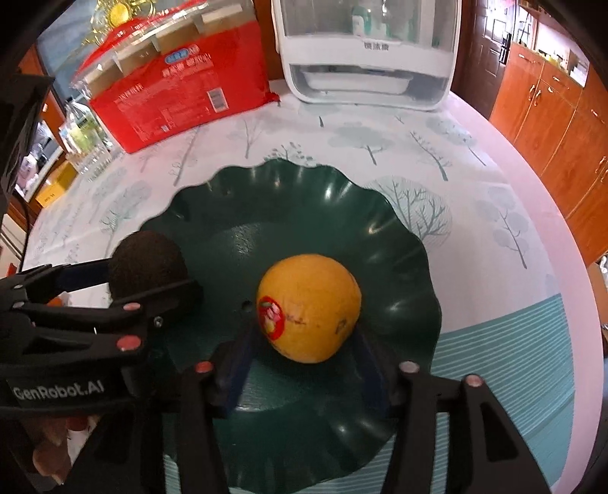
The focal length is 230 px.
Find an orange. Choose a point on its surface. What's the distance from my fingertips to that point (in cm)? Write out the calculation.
Where the fingertips would meet: at (306, 325), depth ≈ 12.9 cm
Orange: at (309, 297), depth ≈ 8.8 cm
Forward = object depth − fingertip depth = 8.8 − 12.9 = -4.1 cm
Right of the fingertips ≈ 0.0 cm
Down from the fingertips ≈ -2.3 cm
Total distance = √(forward² + right² + down²) = √((-4.1)² + 0.0² + (-2.3)²) = 4.7 cm
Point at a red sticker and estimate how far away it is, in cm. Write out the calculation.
Location: (271, 318)
Edges: (261, 298), (280, 335)
Span in the image = √((280 − 261)² + (335 − 298)²) = 42 px
Actual span ≈ 1.8 cm
Depth = focal length × actual span ÷ span in the image = 230 × 1.8 ÷ 42 = 9.9 cm
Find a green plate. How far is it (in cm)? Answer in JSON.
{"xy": [300, 428], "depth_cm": 10.7}
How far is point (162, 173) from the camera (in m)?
0.251
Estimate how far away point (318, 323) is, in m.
0.087
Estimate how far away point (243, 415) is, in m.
0.117
